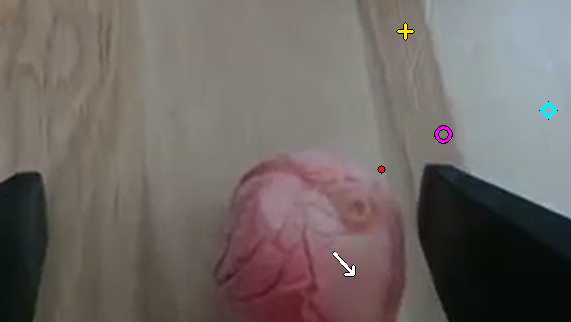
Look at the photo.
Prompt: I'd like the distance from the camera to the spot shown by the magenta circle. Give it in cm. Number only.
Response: 14.0

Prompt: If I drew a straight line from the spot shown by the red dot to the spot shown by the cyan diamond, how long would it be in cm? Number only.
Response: 4.0

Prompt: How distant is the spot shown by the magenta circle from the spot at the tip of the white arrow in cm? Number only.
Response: 4.8

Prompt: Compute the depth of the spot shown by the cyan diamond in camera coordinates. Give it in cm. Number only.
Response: 15.0

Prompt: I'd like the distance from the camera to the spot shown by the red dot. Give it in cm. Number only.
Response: 13.3

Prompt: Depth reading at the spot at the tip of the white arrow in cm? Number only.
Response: 10.2

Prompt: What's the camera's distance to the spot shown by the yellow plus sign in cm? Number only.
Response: 14.4

